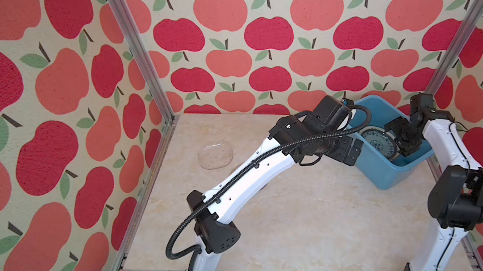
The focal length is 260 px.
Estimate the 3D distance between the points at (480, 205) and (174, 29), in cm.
105.3
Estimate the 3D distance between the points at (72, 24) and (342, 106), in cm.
73.5
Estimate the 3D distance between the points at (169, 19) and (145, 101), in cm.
35.2
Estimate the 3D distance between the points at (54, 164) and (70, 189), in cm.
8.6
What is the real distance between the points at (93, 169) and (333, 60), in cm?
92.9
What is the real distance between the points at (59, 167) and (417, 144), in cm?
103.4
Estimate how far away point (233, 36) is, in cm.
97.8
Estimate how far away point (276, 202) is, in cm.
96.0
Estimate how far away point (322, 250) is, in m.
0.849
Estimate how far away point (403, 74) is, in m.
1.101
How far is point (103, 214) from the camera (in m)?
0.808
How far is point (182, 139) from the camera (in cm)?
117.3
